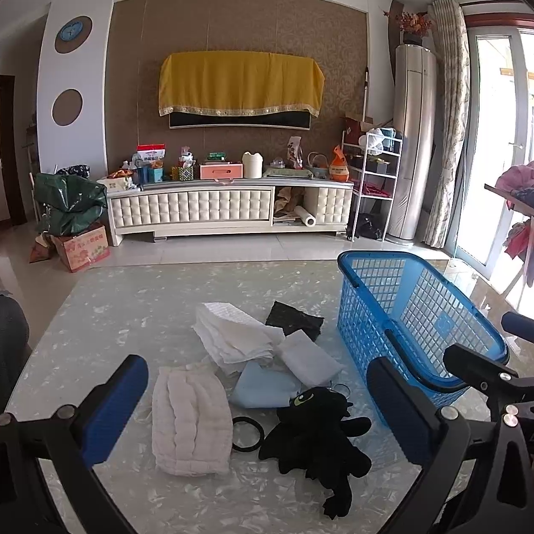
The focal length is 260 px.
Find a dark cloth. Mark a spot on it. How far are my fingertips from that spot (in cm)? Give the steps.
Where the fingertips would meet: at (254, 348), depth ≈ 13.1 cm
Dark cloth: at (285, 316), depth ≈ 44.0 cm
Forward = object depth - fingertip depth = 44.0 - 13.1 = 30.9 cm
Right of the fingertips ≈ 5.3 cm
Down from the fingertips ≈ 2.7 cm
Distance = √(forward² + right² + down²) = √(30.9² + 5.3² + 2.7²) = 31.5 cm
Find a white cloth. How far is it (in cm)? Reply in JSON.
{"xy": [191, 412], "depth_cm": 27.9}
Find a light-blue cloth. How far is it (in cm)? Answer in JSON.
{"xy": [259, 387], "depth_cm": 32.4}
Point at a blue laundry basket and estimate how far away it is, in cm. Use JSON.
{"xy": [400, 310], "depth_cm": 41.9}
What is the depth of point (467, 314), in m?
0.280
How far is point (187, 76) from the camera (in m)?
1.320
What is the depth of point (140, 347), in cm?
37.1
